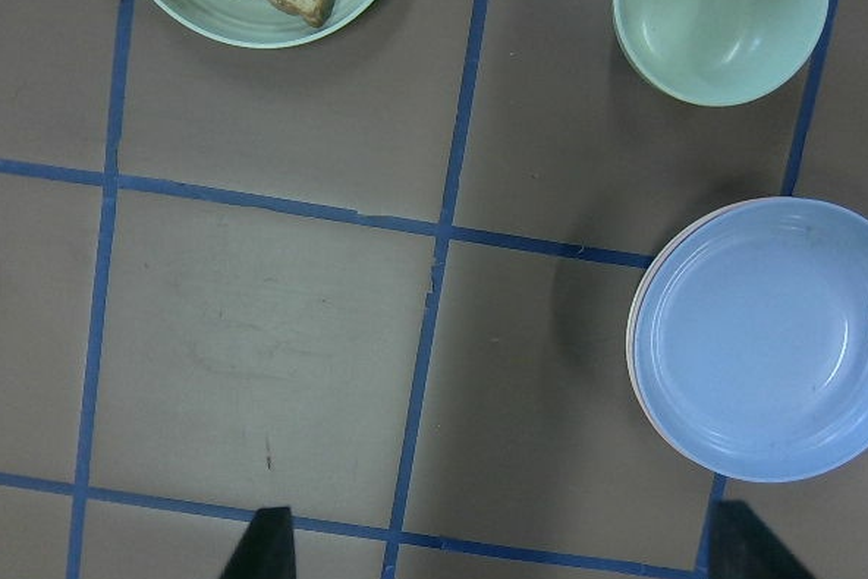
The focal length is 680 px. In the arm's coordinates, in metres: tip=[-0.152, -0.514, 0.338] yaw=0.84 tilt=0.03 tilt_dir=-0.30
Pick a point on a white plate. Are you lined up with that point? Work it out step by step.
White plate: at (245, 22)
Going straight down, the gripper lands at: (455, 292)
Offset right in the picture ≈ -0.144 m
Offset up in the picture ≈ 0.191 m
Picture right, in the arm's axes = (cos(yaw), sin(yaw)) = (cos(0.84), sin(0.84)) = (0.667, 0.745)
Picture up, in the arm's axes = (-sin(yaw), cos(yaw)) = (-0.745, 0.667)
Move = offset right × picture right + offset up × picture up = -0.144 × (0.667, 0.745) + 0.191 × (-0.745, 0.667) = (-0.238, 0.020) m
New position = tip + move = (-0.152, -0.514) + (-0.238, 0.020) = (-0.390, -0.494) m
Distance to move = √((-0.238)² + 0.020²) = 0.239 m
Lined up (within 0.02 m)? 0.239 ≥ 0.02, so no
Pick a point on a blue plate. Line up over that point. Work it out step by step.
Blue plate: at (767, 349)
Going straight down, the gripper lands at: (455, 292)
Offset right in the picture ≈ 0.231 m
Offset up in the picture ≈ -0.044 m
Picture right, in the arm's axes = (cos(yaw), sin(yaw)) = (cos(0.84), sin(0.84)) = (0.667, 0.745)
Picture up, in the arm's axes = (-sin(yaw), cos(yaw)) = (-0.745, 0.667)
Move = offset right × picture right + offset up × picture up = 0.231 × (0.667, 0.745) + (-0.044) × (-0.745, 0.667) = (0.187, 0.143) m
New position = tip + move = (-0.152, -0.514) + (0.187, 0.143) = (0.035, -0.371) m
Distance to move = √(0.187² + 0.143²) = 0.235 m
Lined up already (within 0.02 m)? 0.235 ≥ 0.02, so no
